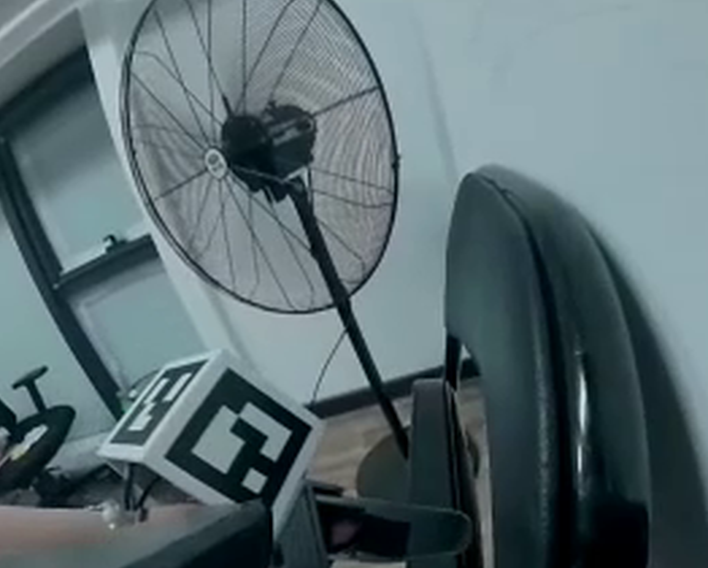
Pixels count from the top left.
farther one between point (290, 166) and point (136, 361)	point (136, 361)
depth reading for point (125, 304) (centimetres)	201
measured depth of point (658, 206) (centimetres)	9
